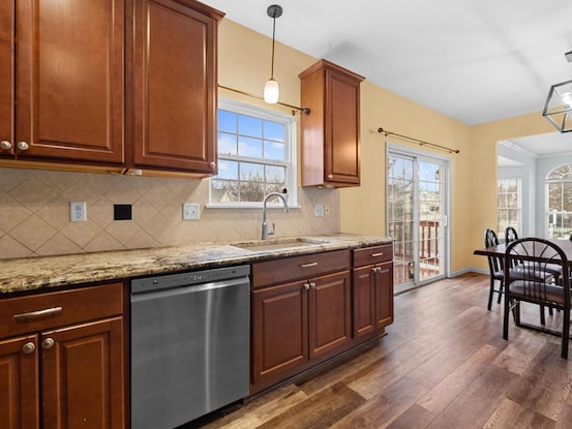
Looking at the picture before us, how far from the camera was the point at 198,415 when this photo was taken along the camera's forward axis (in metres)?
1.53

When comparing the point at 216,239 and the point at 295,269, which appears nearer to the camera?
the point at 295,269

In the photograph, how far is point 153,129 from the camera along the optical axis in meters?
1.68

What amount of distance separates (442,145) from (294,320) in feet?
13.9

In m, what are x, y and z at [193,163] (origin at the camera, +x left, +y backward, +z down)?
(0.60, -1.84, -0.33)

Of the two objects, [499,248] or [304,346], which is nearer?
[304,346]

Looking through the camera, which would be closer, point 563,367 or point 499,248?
point 563,367

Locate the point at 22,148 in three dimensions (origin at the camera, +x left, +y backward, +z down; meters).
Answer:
(1.25, -1.31, -0.31)

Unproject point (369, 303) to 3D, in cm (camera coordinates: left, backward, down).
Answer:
(-71, -249, 76)

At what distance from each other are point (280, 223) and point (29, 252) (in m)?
1.82

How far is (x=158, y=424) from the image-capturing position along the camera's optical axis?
140 centimetres

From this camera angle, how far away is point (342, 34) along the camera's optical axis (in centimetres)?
266

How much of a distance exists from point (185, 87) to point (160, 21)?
39 centimetres

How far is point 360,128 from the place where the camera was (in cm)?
325

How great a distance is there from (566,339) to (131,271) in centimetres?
319

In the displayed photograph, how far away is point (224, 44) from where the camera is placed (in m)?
2.39

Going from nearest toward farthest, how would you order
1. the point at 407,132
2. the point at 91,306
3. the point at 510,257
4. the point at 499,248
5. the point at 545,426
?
the point at 91,306
the point at 545,426
the point at 510,257
the point at 499,248
the point at 407,132

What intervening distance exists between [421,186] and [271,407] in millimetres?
3872

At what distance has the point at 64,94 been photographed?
1409 mm

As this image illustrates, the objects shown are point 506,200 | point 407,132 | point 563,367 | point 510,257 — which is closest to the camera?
point 563,367

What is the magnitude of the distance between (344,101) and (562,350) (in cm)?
276

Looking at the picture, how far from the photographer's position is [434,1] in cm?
225

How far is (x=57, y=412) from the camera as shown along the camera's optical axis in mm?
1152
